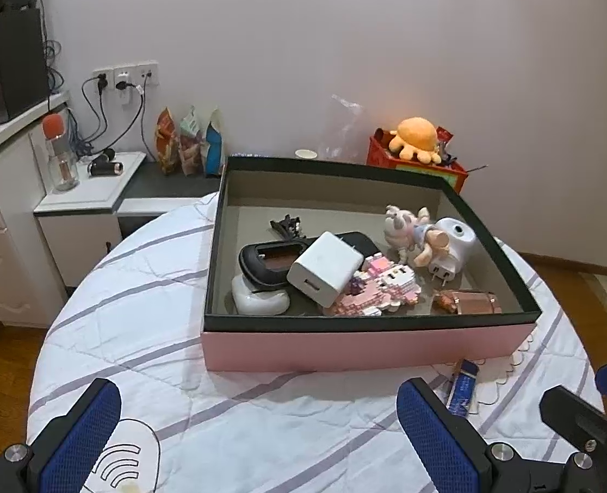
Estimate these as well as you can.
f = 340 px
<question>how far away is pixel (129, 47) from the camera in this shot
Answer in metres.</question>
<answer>Depth: 0.891 metres.</answer>
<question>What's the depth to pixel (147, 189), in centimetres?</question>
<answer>Roughly 98.5 centimetres from the viewpoint.</answer>
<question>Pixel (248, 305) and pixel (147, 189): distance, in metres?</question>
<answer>It comes to 0.896 metres.</answer>
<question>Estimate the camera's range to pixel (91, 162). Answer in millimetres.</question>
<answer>About 940 millimetres from the camera.</answer>
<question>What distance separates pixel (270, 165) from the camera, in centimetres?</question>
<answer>37.6 centimetres from the camera.</answer>
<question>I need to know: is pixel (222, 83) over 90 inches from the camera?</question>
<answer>no</answer>
